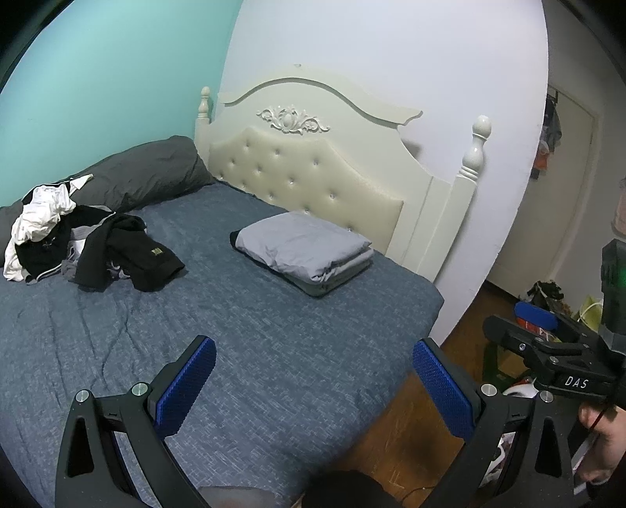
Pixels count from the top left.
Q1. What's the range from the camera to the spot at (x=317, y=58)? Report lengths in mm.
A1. 706

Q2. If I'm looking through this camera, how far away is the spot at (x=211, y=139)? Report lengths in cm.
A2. 113.6

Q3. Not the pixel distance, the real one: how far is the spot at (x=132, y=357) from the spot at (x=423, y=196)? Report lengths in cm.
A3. 91.9

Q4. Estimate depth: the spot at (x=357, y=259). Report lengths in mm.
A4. 677

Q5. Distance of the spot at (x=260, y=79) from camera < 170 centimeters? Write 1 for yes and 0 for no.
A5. 1

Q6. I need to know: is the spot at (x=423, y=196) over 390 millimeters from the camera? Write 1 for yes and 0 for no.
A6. 1

